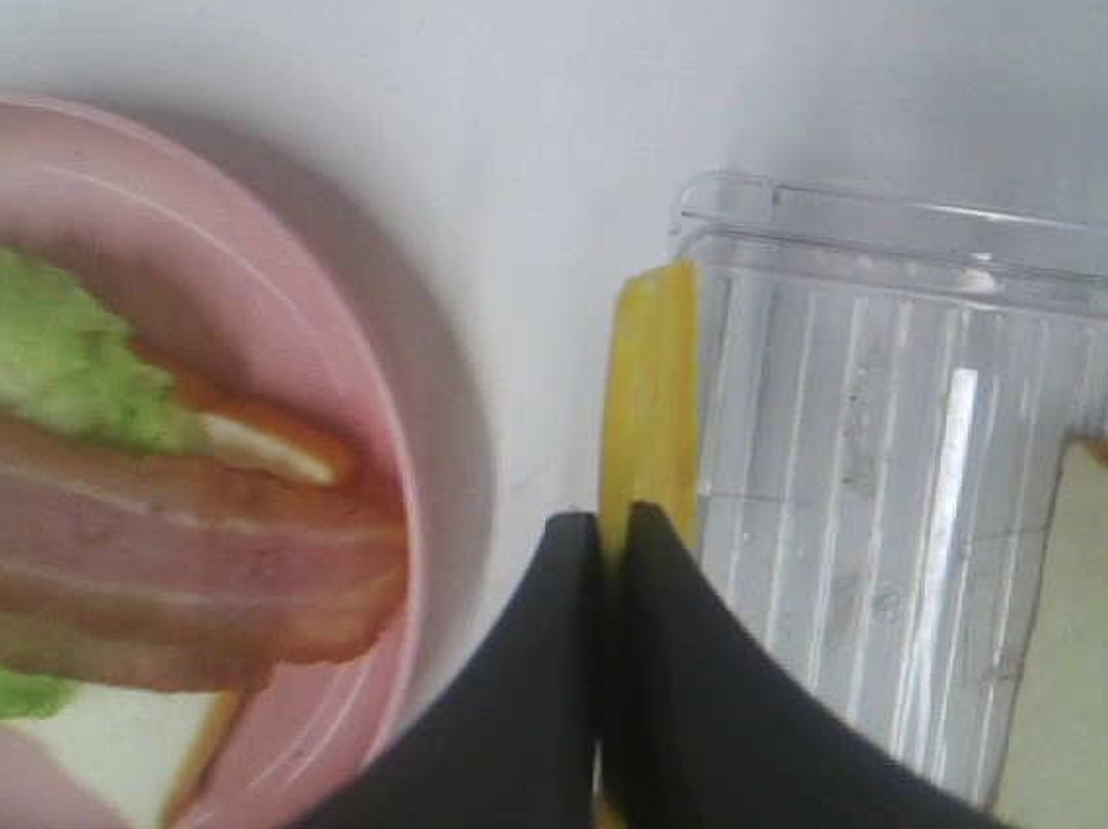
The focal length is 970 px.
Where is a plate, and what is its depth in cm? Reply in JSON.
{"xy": [71, 185], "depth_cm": 24.6}
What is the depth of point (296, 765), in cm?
25.3
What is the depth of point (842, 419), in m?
0.248
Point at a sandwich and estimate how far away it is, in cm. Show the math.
Position in the image: (174, 538)
Opposite edges: (0, 726), (212, 381)
Size in pixels = √((212 − 0)² + (726 − 381)²) = 405 px
Physical size ≈ 10.1 cm
Depth = focal length × physical size / size in pixels = 970 × 10.1 / 405 = 24.2 cm
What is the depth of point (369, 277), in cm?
25.4
